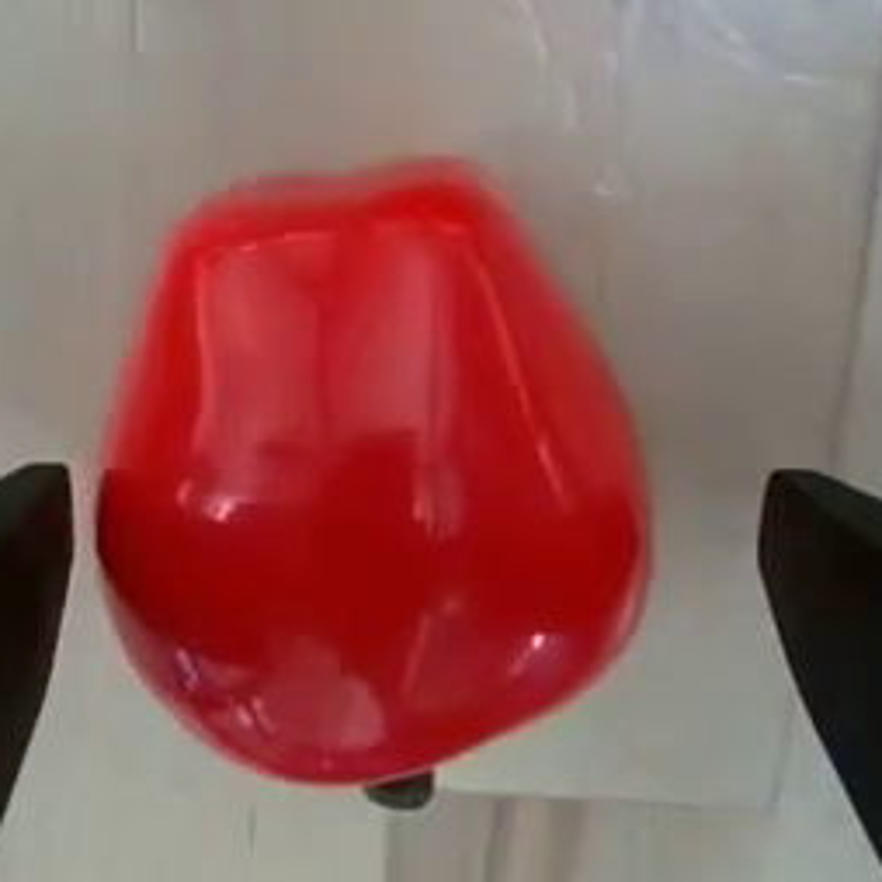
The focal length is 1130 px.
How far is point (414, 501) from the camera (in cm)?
8.9
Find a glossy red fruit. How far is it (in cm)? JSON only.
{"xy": [376, 539], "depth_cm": 9.0}
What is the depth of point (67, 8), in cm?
10.7
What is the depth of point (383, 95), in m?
0.108
